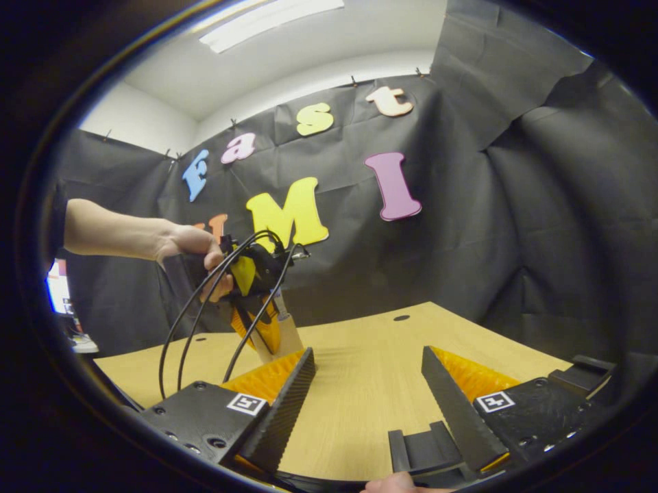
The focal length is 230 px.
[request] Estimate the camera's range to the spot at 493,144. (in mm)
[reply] approximately 526 millimeters
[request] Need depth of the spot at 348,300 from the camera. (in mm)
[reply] approximately 775 millimeters
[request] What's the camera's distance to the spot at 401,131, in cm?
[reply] approximately 77.2 centimeters
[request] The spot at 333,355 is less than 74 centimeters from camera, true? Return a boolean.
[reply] true
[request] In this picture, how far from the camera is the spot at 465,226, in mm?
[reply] approximately 639 millimeters
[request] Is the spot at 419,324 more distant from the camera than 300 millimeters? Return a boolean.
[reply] true
